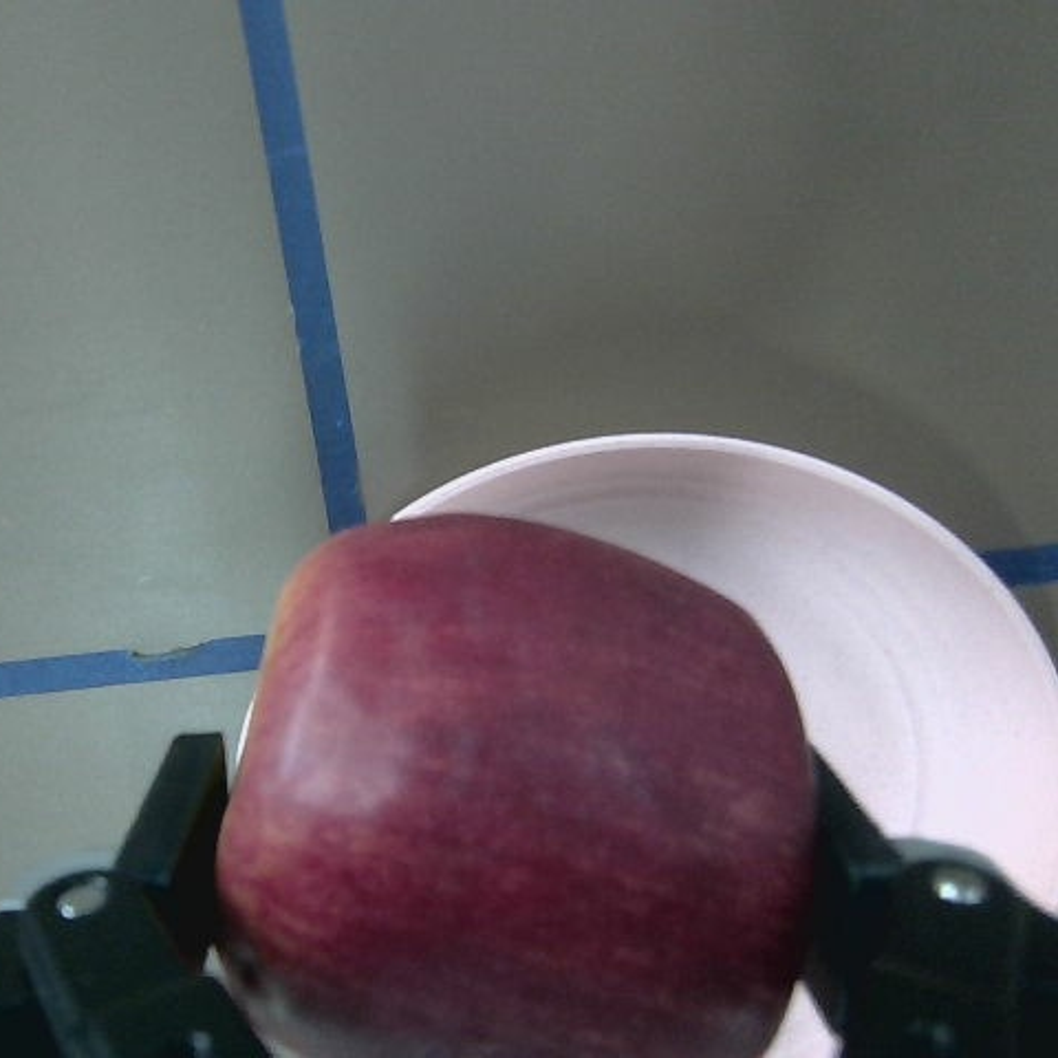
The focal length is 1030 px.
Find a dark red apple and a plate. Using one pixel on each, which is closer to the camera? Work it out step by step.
Dark red apple: pixel (519, 821), depth ≈ 11.2 cm
Plate: pixel (931, 695), depth ≈ 24.5 cm
Depths: 11.2 < 24.5
Closer: dark red apple
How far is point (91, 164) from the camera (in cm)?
24.0
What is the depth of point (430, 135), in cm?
23.3
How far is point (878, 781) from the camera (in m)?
0.258
